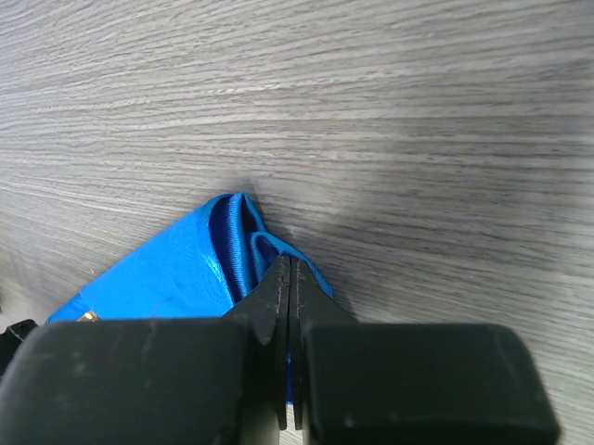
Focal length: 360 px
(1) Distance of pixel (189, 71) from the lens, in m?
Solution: 0.156 meters
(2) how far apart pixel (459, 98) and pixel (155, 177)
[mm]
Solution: 151 millimeters
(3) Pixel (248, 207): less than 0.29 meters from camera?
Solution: yes
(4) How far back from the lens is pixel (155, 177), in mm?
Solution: 191 millimeters
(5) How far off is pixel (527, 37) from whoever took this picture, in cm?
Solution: 9.0 centimeters
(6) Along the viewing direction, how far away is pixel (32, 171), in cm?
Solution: 27.4 centimeters
